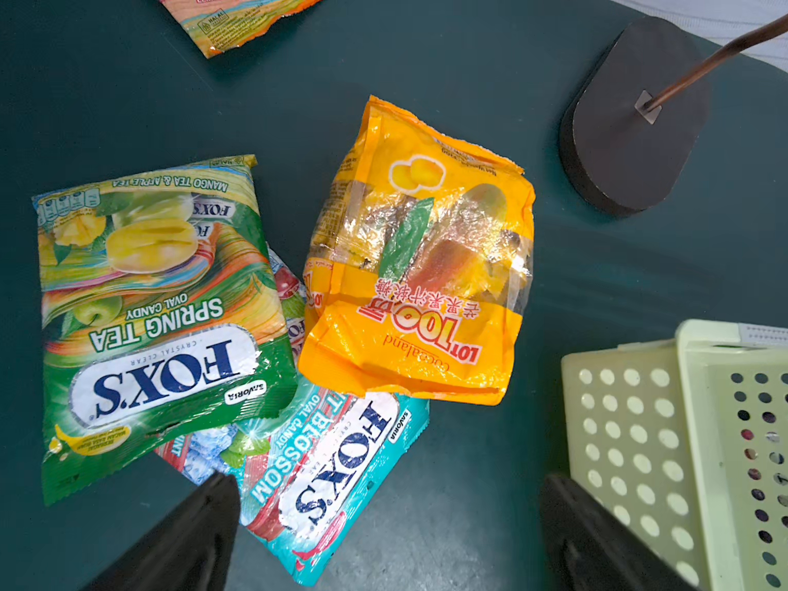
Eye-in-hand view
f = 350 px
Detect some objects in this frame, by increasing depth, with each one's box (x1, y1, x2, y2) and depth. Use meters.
1. green candy bag: [33, 155, 297, 504], 0.196 m
2. light blue candy bag: [158, 256, 429, 586], 0.213 m
3. orange candy bag: [299, 96, 535, 405], 0.224 m
4. black lamp base: [560, 17, 710, 216], 0.310 m

